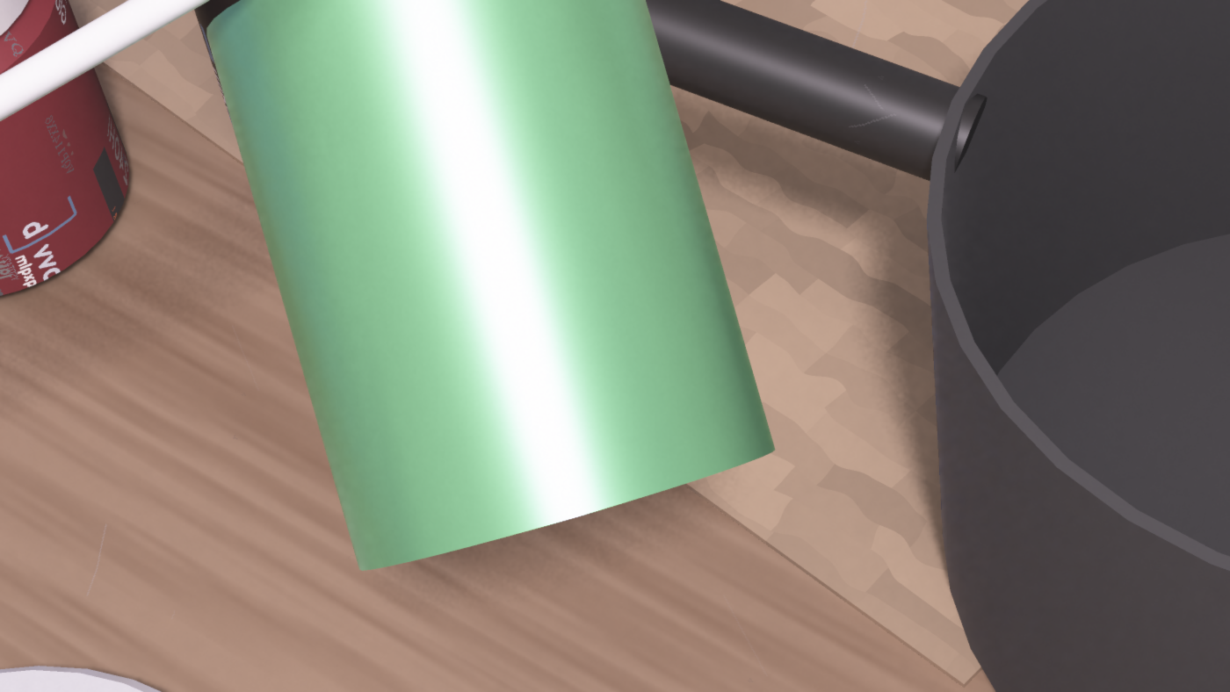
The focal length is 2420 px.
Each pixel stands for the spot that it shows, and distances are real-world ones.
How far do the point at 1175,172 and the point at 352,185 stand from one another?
303 mm

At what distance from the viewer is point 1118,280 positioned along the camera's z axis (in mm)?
631

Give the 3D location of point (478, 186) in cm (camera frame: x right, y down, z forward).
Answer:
(-2.1, -2.4, 36.8)

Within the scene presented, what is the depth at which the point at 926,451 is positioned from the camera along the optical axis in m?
0.608

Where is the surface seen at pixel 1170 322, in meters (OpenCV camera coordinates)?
(0.142, -0.006, 0.620)

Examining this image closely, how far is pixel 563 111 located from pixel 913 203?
30.2cm

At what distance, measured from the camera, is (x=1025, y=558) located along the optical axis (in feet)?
1.640

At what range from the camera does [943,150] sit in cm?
51.5

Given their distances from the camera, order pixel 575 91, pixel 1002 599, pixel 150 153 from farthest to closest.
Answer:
pixel 150 153 > pixel 1002 599 > pixel 575 91

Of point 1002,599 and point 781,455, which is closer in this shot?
point 1002,599

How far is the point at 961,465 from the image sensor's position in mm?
517

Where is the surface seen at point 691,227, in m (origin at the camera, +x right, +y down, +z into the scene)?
(0.012, -0.019, 0.388)

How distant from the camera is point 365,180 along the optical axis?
14.62 inches

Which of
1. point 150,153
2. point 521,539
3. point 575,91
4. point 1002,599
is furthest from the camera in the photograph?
point 150,153

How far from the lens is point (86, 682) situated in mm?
576

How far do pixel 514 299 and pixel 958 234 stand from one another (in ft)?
0.650

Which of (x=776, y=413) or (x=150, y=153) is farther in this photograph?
(x=150, y=153)

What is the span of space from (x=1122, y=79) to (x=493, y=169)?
0.840 ft

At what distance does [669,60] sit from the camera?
0.536 m

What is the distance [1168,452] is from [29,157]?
0.305m

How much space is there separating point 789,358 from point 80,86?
8.05 inches

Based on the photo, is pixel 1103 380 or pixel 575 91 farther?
pixel 1103 380

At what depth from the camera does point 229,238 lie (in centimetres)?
68.2
